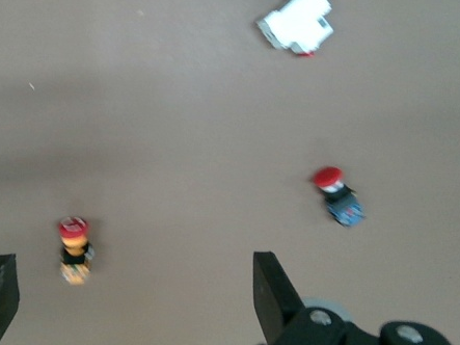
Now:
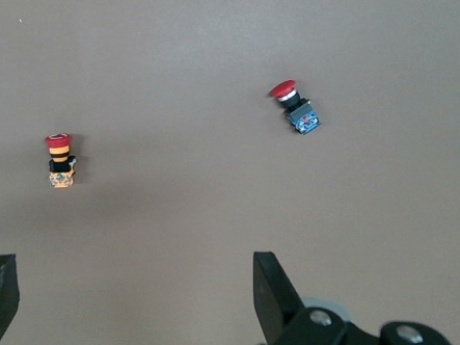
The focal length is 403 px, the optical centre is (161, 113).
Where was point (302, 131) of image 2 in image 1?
[344, 223]
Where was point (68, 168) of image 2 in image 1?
[83, 261]
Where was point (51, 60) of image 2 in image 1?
[67, 135]
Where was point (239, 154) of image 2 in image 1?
[274, 243]
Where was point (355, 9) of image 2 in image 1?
[408, 93]
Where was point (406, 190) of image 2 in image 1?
[443, 282]
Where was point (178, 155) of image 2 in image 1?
[207, 244]
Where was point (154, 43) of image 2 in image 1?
[188, 120]
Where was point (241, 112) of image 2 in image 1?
[279, 199]
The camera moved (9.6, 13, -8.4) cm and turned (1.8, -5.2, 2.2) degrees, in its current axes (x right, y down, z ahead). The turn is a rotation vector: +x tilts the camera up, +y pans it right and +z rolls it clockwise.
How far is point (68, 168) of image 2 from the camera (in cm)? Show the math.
Same point in image 1: (83, 261)
Lens distortion: small
Corrected for the turn = (83, 261) rotated by (-1.8, 5.2, -2.2) degrees = (126, 276)
Parallax in y = 276 − 168 = 108 px
Pixels from centre = 276 − 113 = 163 px
Depth = (focal length × move down − pixels from centre × move ahead) ÷ parallax = (403 × 13 − 163 × (-8.4)) ÷ 108 = (5239 − (-1369.2)) ÷ 108 = 6608.2 ÷ 108 = 61.2 cm
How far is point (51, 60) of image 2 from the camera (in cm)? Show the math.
Same point in image 1: (67, 135)
Lens distortion: small
Corrected for the turn = (67, 135) rotated by (-1.8, 5.2, -2.2) degrees = (106, 150)
Parallax in y = 150 − 60 = 90 px
Pixels from centre = 150 − 113 = 37 px
Depth = (focal length × move down − pixels from centre × move ahead) ÷ parallax = (403 × 13 − 37 × (-8.4)) ÷ 90 = (5239 − (-310.8)) ÷ 90 = 5549.8 ÷ 90 = 61.7 cm
